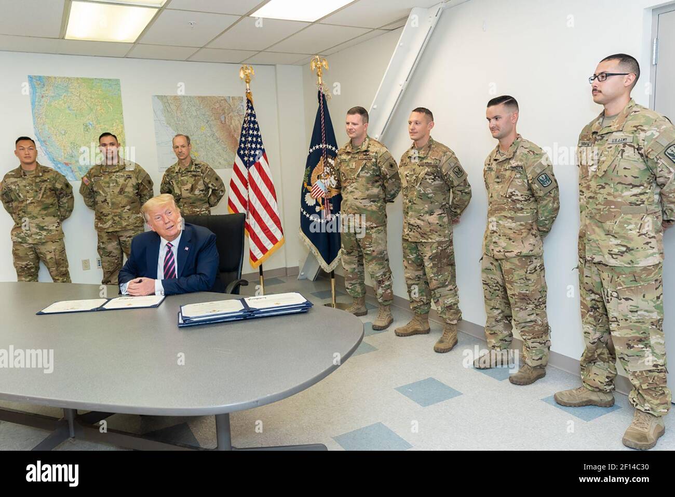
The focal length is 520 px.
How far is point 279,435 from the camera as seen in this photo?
256 centimetres

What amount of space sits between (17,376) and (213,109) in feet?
14.8

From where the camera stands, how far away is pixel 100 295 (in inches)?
101

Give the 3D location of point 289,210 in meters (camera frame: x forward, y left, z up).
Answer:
(6.23, 0.57, 0.46)

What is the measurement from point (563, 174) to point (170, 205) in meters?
2.24

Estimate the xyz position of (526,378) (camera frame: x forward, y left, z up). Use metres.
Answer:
(3.07, -1.12, -0.77)

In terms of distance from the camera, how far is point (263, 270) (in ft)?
20.3

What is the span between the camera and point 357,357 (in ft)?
11.8

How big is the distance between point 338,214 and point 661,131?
275cm

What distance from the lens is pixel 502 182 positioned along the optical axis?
306 centimetres

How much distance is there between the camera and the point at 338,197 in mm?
4586

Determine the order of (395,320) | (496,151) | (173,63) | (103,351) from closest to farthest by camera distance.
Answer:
(103,351) → (496,151) → (395,320) → (173,63)

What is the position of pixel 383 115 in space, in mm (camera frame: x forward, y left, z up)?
(4363, -391, 1120)

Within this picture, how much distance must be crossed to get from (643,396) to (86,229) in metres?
4.87

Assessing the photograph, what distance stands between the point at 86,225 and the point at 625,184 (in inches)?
186

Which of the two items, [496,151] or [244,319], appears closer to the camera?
[244,319]

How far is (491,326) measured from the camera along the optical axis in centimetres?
336

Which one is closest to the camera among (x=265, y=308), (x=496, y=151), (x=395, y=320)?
(x=265, y=308)

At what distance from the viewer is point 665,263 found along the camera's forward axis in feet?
8.64

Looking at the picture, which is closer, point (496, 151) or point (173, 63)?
point (496, 151)

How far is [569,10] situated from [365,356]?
8.15 feet
